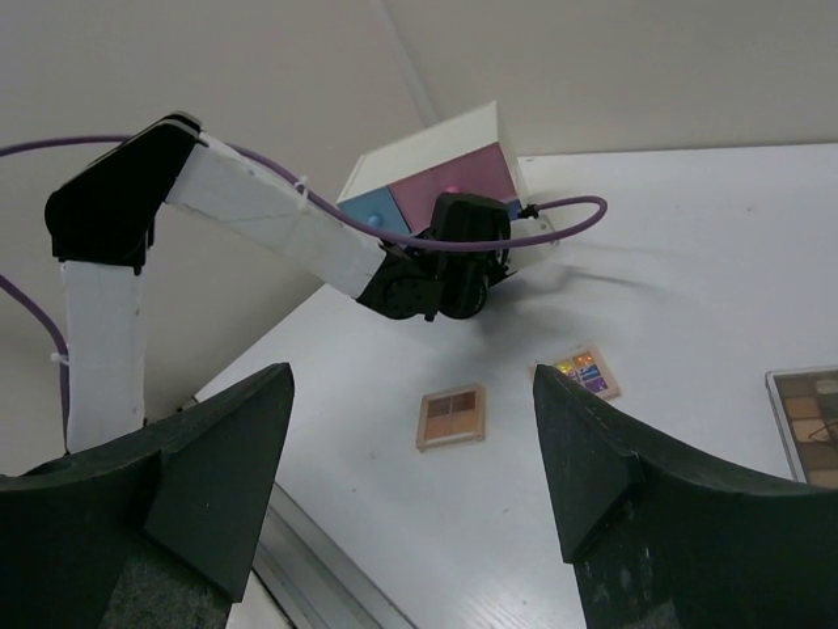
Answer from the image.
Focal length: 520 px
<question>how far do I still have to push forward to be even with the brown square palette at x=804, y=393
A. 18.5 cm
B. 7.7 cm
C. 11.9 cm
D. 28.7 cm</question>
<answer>C.</answer>
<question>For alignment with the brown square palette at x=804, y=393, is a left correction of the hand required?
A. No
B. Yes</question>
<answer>A.</answer>
